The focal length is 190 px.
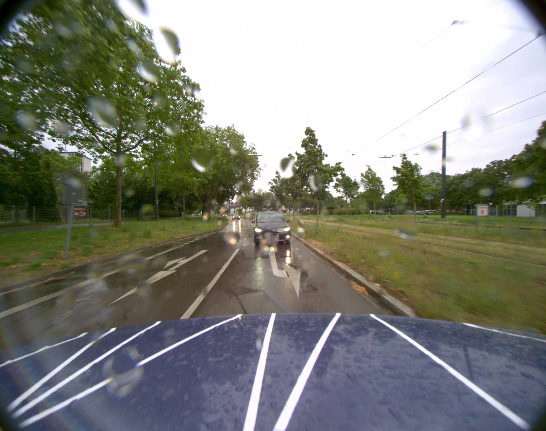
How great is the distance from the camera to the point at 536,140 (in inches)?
760

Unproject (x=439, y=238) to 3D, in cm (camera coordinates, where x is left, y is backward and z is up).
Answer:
(-901, -1047, -115)

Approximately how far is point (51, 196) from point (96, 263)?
16936 millimetres

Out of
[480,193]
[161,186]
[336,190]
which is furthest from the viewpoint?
[480,193]

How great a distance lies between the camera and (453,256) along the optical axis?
6.52 meters

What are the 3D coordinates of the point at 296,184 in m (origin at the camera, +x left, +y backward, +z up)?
(-2.03, -17.74, 3.03)

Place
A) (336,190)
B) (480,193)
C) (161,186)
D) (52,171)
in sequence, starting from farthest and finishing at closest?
(480,193) → (336,190) → (161,186) → (52,171)

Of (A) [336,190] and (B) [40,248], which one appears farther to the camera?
(A) [336,190]

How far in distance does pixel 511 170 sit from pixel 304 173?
4036cm

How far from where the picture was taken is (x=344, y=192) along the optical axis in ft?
87.9

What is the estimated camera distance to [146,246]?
976 centimetres

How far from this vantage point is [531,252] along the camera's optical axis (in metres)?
6.71

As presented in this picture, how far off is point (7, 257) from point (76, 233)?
17.9 feet

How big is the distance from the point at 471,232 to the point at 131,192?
3365cm

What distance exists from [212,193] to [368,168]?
86.5 ft

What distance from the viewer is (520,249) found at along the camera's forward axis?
7.25 meters

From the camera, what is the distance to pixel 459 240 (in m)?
9.59

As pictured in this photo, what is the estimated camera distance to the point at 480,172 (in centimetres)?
3743

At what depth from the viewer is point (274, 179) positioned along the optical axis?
2629 centimetres

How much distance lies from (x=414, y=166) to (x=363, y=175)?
225 inches

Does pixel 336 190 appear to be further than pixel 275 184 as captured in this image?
Yes

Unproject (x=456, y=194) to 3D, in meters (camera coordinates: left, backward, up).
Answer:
(-36.72, -38.64, 4.69)
